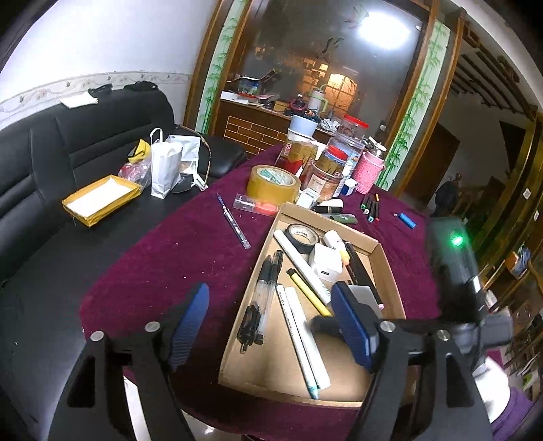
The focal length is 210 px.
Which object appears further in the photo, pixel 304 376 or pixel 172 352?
pixel 304 376

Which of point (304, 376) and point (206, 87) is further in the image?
point (206, 87)

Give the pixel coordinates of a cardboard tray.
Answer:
[390,268]

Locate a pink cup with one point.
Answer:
(368,171)

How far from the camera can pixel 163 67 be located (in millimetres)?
1050

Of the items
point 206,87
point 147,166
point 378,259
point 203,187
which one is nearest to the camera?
point 378,259

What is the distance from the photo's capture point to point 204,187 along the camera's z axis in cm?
103.0

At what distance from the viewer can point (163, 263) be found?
0.763 ft

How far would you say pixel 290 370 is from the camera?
17.0cm

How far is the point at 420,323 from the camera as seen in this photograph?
0.315 ft

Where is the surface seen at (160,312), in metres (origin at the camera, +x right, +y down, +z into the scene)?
(-0.114, 0.089, 0.183)

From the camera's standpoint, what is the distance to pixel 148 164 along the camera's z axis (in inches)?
32.22

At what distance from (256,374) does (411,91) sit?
5.337 ft

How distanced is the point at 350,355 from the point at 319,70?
1635mm

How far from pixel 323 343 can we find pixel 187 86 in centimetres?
199.7

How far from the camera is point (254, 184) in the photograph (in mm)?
404

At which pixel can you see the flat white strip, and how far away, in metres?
[307, 334], 0.201 metres

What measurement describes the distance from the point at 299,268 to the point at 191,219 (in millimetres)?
180

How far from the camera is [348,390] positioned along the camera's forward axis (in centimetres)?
16.0

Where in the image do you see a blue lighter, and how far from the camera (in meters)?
(406, 221), 0.616 meters

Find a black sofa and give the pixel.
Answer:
[50,153]

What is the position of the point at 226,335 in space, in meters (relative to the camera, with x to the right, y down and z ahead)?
(-0.045, 0.110, 0.190)

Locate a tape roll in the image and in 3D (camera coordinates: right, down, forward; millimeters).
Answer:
(273, 183), at (6, -84, 391)
